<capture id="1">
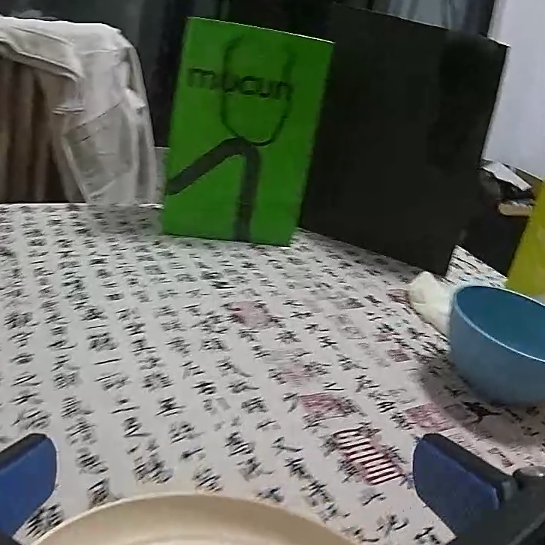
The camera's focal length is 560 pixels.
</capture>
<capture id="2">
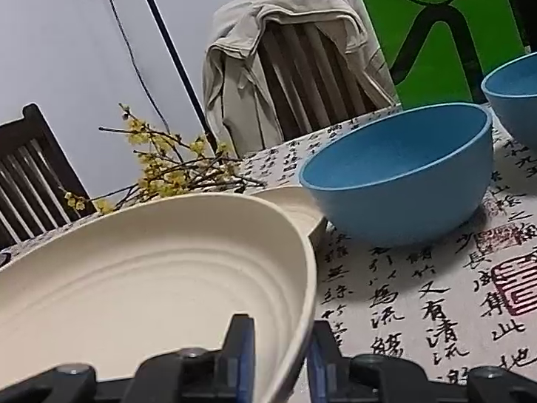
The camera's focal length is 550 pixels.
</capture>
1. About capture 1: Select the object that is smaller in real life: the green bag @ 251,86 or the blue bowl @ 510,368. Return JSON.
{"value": "blue bowl"}
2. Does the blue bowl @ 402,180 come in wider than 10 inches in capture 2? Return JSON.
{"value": false}
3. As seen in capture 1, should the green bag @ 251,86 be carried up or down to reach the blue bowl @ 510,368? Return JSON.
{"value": "down"}
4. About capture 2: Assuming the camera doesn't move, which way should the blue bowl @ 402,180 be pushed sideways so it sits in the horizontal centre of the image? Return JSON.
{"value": "left"}
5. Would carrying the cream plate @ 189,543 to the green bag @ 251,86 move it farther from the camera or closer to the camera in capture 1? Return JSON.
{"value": "farther"}
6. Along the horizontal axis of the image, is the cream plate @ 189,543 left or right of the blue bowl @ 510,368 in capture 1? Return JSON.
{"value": "left"}
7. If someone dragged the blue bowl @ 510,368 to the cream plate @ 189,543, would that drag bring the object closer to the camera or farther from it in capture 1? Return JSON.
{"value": "closer"}
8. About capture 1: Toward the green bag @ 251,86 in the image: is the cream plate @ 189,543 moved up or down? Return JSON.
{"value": "up"}
